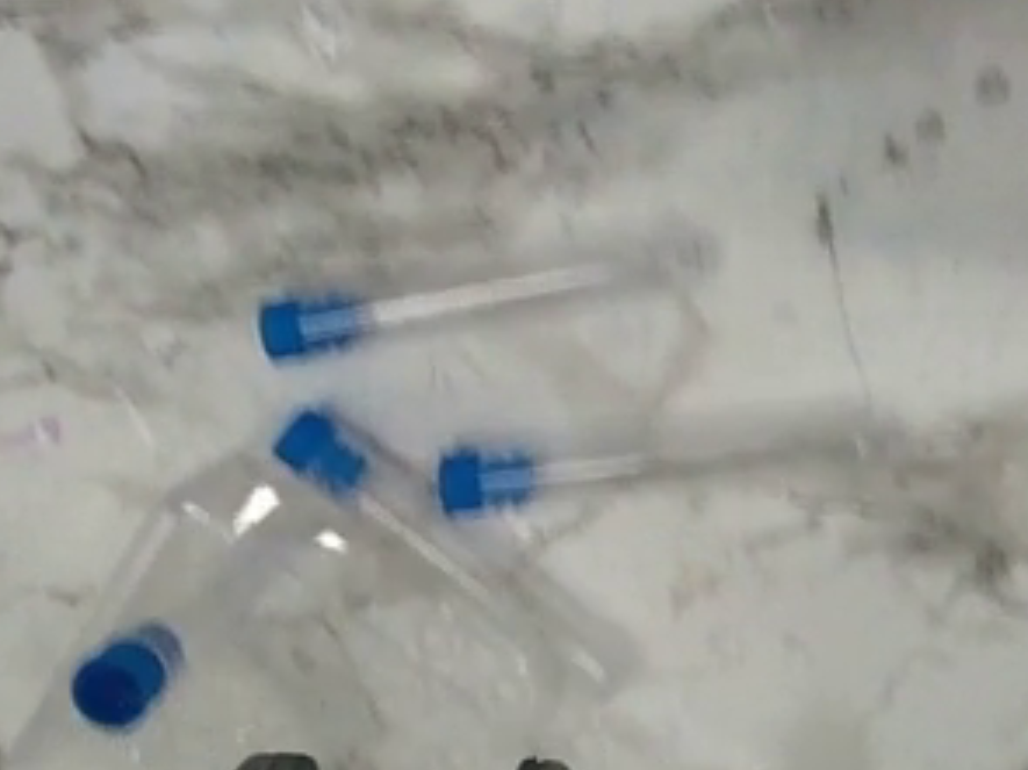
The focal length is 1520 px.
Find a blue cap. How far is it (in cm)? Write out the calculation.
Pixel: (127, 674)
Edge pixels: (84, 718), (170, 632)
Span in the image = √((170 − 84)² + (718 − 632)²) = 122 px
True span ≈ 2.0 cm
Depth = focal length × true span / span in the image = 1520 × 2.0 / 122 = 24.9 cm
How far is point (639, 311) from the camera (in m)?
0.285
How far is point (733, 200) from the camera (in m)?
0.274
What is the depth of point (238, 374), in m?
0.306
